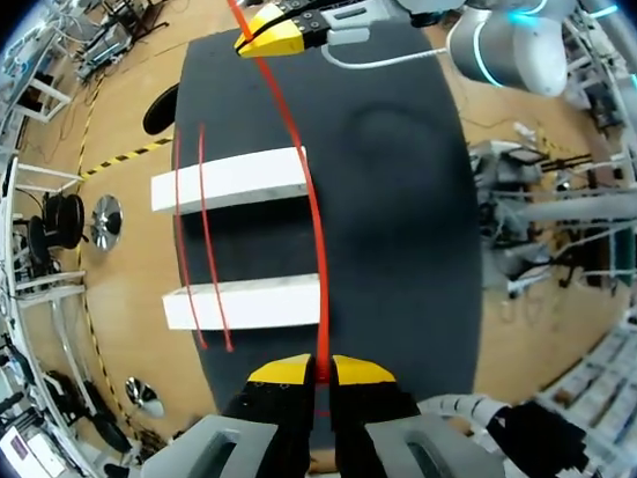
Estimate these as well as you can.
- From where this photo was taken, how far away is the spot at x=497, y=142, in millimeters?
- Approximately 947 millimeters.
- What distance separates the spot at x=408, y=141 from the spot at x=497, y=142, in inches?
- Approximately 35.5 inches.
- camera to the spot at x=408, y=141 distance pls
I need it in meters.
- Approximately 0.489 meters.
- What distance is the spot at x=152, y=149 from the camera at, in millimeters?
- Approximately 1222 millimeters.
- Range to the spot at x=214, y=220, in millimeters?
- Approximately 470 millimeters.
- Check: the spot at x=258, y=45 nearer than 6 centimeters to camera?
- No.
